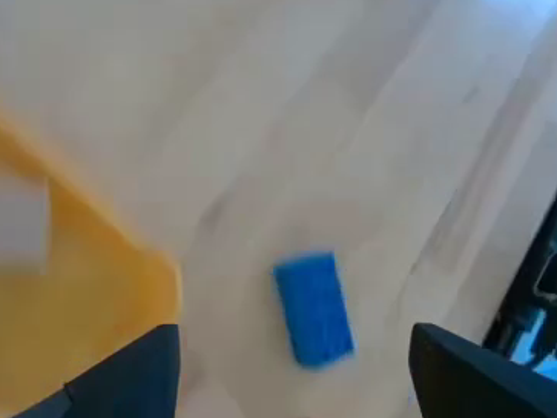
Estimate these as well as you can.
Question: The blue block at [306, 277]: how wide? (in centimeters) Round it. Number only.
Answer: 4

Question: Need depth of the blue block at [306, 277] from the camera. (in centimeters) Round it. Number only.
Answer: 30

